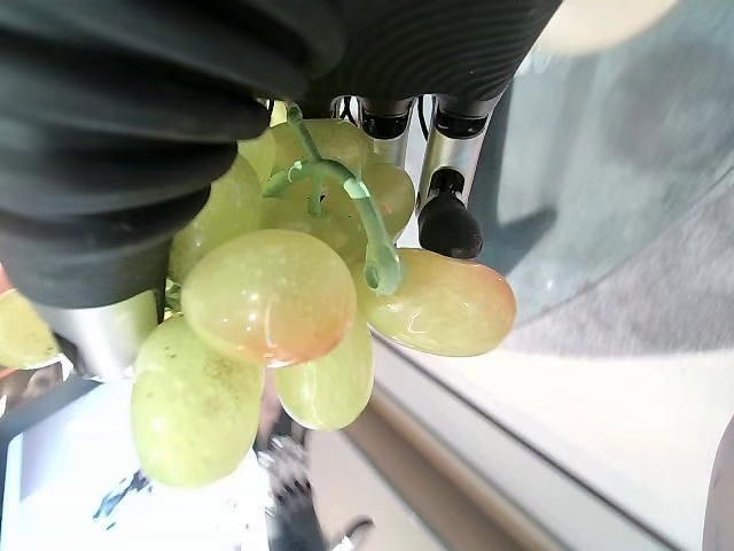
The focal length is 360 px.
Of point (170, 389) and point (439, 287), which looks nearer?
point (170, 389)

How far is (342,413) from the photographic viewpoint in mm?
102

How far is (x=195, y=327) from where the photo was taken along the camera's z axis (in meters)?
0.075

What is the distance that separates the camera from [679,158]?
35.8cm

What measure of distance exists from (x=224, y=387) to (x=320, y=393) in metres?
0.028

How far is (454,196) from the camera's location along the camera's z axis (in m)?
0.129

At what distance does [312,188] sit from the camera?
9.9cm

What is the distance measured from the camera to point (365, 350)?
0.105 meters

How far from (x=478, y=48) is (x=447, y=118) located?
0.045 m

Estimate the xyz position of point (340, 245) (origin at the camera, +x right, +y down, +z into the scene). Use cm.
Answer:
(-0.3, -1.3, 9.9)

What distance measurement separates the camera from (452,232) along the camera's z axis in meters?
0.116

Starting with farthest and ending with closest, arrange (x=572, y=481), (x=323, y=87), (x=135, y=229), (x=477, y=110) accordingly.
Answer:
(x=572, y=481), (x=477, y=110), (x=323, y=87), (x=135, y=229)

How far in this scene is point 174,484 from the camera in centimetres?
6.6

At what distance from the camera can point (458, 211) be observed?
0.406 ft

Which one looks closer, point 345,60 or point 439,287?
point 345,60

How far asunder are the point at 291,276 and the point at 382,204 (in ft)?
0.204

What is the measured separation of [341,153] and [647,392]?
1.116 meters

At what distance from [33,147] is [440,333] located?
0.080 metres

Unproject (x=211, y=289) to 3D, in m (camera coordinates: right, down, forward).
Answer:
(-0.027, -0.001, 0.072)

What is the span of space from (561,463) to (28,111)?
1.595 metres

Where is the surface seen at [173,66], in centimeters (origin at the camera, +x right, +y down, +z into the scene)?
(-1.9, -2.5, 4.0)

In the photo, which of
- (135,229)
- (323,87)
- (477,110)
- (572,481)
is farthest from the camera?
(572,481)

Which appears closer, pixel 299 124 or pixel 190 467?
pixel 190 467
